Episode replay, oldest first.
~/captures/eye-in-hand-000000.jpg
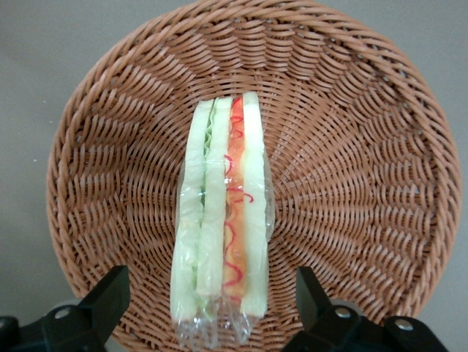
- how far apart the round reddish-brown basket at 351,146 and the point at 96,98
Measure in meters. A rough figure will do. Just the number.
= 0.19
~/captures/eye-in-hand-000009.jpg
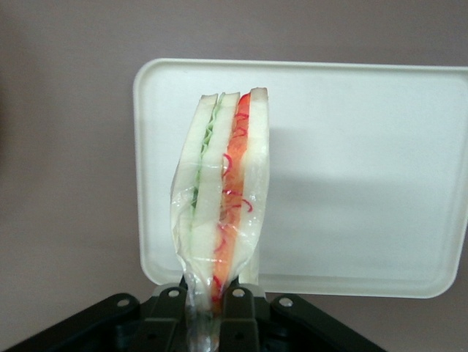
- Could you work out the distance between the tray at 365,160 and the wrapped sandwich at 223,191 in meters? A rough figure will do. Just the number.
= 0.23
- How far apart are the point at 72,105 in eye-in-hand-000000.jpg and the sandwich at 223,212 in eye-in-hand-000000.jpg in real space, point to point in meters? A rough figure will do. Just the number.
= 0.13
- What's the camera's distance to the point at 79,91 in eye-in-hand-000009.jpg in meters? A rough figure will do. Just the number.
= 0.32
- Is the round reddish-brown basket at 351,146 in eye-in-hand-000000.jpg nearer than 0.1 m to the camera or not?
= no
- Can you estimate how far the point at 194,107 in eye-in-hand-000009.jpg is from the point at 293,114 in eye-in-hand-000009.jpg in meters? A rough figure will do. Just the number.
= 0.11
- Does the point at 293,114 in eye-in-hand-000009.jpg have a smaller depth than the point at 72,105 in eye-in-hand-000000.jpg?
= no
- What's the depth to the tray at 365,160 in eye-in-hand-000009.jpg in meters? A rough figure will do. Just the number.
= 0.32
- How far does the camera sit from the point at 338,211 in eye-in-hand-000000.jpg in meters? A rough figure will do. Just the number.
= 0.24
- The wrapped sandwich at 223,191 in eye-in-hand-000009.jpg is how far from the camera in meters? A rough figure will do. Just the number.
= 0.15
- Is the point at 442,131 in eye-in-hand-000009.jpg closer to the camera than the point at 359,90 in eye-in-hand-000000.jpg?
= no
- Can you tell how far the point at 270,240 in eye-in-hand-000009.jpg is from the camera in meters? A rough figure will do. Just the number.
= 0.34
